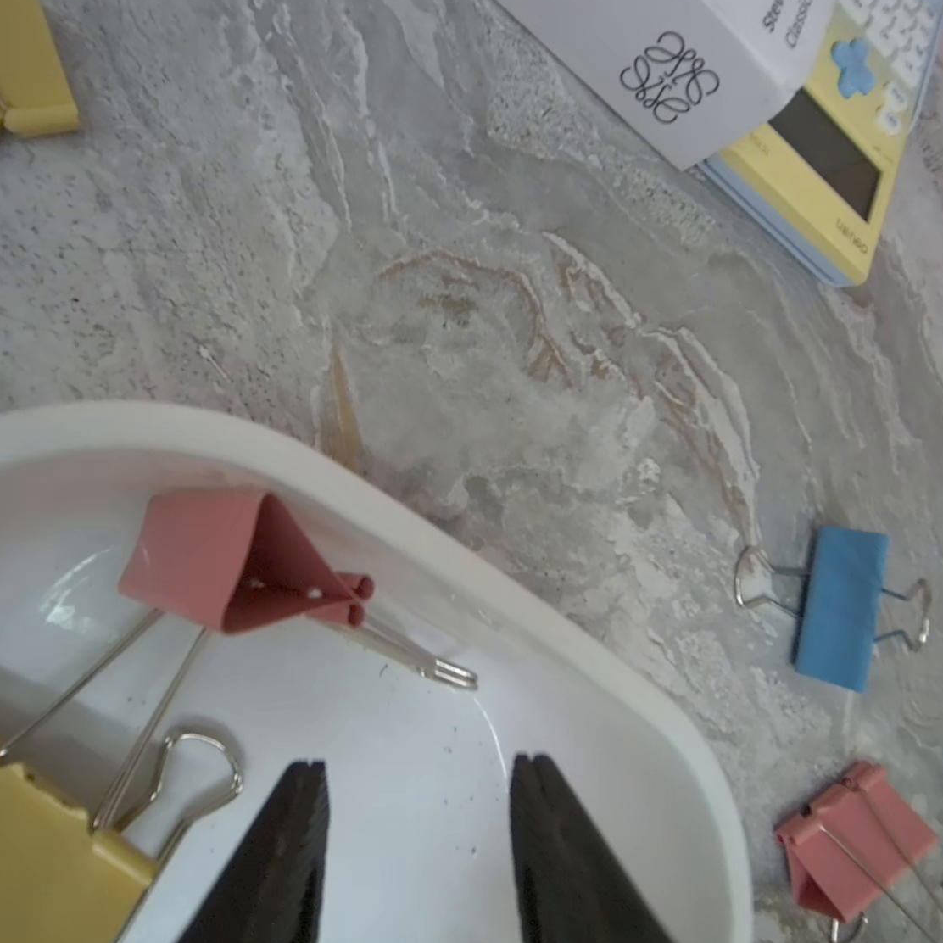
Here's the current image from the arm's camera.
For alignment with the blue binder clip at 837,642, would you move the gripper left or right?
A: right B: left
A
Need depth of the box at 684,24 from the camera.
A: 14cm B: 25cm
A
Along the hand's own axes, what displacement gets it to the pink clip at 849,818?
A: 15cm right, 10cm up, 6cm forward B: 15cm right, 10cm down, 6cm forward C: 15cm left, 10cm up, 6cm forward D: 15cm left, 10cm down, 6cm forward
B
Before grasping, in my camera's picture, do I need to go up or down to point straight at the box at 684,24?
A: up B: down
A
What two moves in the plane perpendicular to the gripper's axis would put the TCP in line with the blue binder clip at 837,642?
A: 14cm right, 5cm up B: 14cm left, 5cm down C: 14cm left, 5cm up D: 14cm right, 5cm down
D
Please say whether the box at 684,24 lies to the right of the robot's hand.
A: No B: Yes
B
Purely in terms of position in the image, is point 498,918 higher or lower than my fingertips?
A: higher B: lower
B
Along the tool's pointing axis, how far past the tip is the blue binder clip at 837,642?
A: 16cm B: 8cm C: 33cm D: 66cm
B
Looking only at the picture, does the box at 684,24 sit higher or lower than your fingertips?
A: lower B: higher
B
